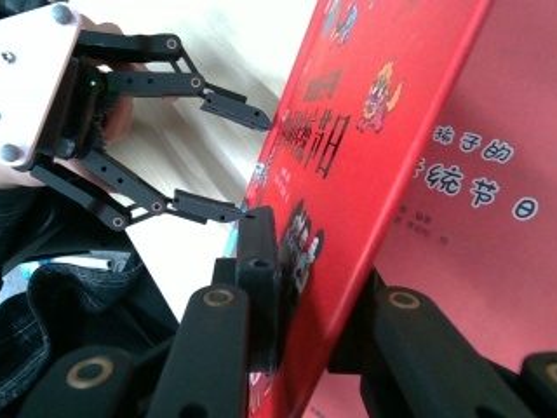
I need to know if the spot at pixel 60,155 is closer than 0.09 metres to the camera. Nope.
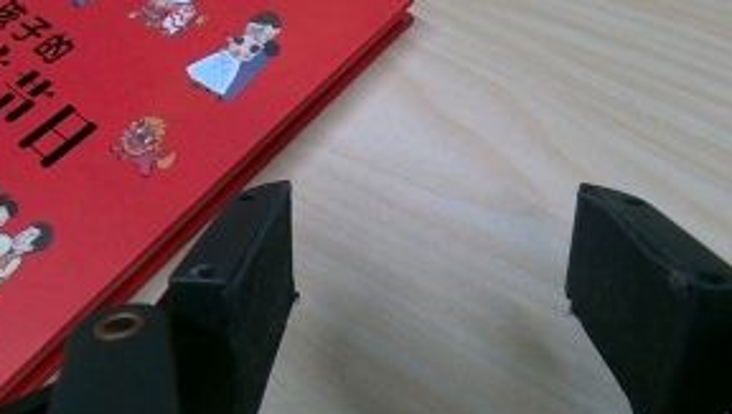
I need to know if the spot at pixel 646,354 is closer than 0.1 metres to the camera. Yep.
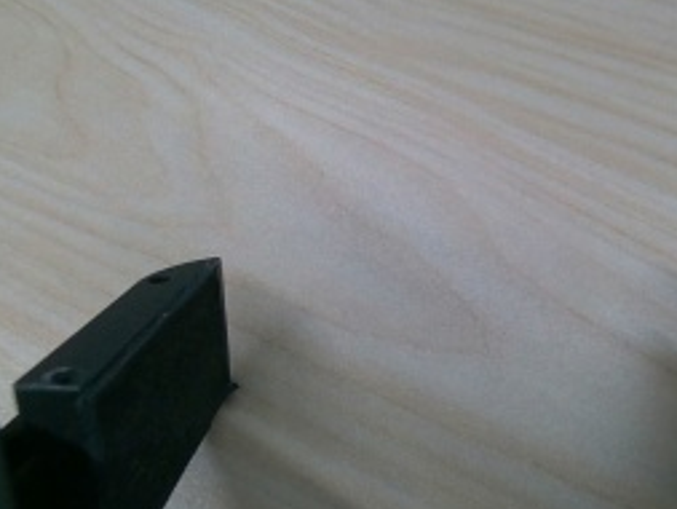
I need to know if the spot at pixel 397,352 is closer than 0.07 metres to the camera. Nope.
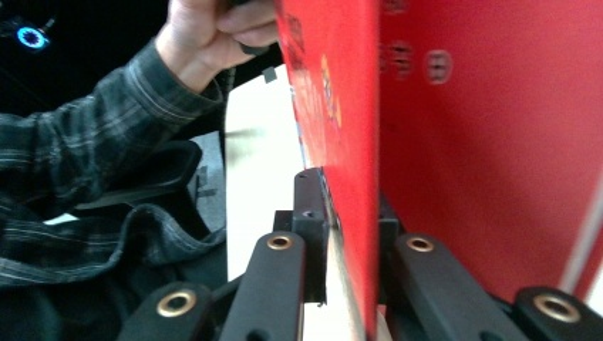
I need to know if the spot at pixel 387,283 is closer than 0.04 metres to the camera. Nope.
